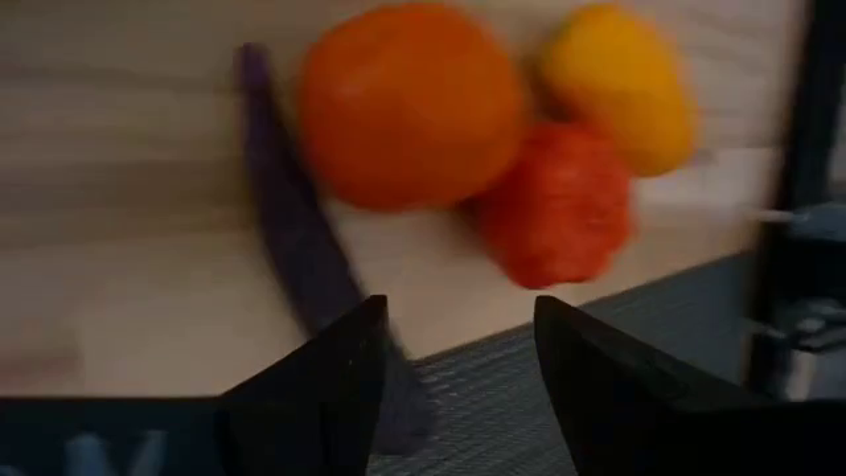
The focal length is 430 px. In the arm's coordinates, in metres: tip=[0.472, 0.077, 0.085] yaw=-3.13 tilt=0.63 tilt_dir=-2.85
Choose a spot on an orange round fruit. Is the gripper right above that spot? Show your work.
Orange round fruit: pixel (406, 106)
Going straight down, the gripper lands at: (354, 266)
Gap right in the picture ≈ -0.004 m
Gap up in the picture ≈ 0.053 m
Picture right, in the arm's axes = (cos(yaw), sin(yaw)) = (cos(-3.13), sin(-3.13)) = (-1.000, -0.012)
Picture up, in the arm's axes = (-sin(yaw), cos(yaw)) = (0.012, -1.000)
Move = gap right × picture right + gap up × picture up = -0.004 × (-1.000, -0.012) + 0.053 × (0.012, -1.000) = (0.005, -0.053) m
Goal = tip + move = (0.472, 0.077) + (0.005, -0.053) = (0.477, 0.024) m
Distance to move = √(0.005² + (-0.053)²) = 0.053 m
Lined up (within 0.02 m)? 0.053 ≥ 0.02, so no
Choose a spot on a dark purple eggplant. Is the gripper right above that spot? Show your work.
Dark purple eggplant: pixel (294, 225)
Going straight down, the gripper lands at: (354, 266)
Gap right in the picture ≈ -0.023 m
Gap up in the picture ≈ 0.017 m
Picture right, in the arm's axes = (cos(yaw), sin(yaw)) = (cos(-3.13), sin(-3.13)) = (-1.000, -0.012)
Picture up, in the arm's axes = (-sin(yaw), cos(yaw)) = (0.012, -1.000)
Move = gap right × picture right + gap up × picture up = -0.023 × (-1.000, -0.012) + 0.017 × (0.012, -1.000) = (0.023, -0.017) m
Goal = tip + move = (0.472, 0.077) + (0.023, -0.017) = (0.495, 0.060) m
Distance to move = √(0.023² + (-0.017)²) = 0.029 m
Lined up (within 0.02 m)? 0.029 ≥ 0.02, so no
